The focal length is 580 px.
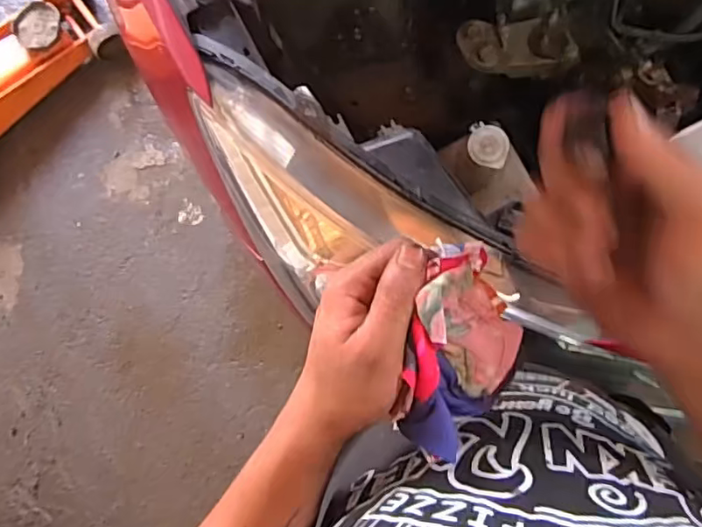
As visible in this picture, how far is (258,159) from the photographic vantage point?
56.9 cm

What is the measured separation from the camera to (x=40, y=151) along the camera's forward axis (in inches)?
60.37

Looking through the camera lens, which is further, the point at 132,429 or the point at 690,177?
the point at 132,429

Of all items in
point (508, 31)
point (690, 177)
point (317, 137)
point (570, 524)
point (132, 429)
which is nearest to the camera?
point (690, 177)

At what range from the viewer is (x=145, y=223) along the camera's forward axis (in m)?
1.468

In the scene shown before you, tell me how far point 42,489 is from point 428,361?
4.812 feet

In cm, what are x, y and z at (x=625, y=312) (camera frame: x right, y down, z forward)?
(13.6, 2.4, 28.6)

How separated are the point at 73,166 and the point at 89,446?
716mm

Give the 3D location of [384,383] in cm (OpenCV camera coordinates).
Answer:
(1.7, 6.2, 29.6)

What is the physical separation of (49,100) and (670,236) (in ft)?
5.297

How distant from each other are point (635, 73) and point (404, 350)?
0.558 metres

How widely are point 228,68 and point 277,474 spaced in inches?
15.52

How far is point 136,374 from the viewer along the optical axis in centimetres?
140.9

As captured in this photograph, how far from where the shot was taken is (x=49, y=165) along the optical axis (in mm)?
1538

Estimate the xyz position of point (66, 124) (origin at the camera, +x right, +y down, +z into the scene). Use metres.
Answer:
(-0.749, -0.366, 1.527)

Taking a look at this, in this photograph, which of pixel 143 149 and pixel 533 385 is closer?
pixel 533 385

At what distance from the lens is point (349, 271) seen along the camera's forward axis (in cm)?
31.7

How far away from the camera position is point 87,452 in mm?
1425

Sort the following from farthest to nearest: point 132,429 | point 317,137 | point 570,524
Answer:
point 132,429
point 317,137
point 570,524

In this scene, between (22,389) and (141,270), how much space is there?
0.424 metres

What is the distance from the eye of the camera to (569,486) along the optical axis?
0.303 m

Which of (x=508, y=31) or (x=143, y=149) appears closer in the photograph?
(x=508, y=31)

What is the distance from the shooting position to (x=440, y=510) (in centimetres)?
28.6
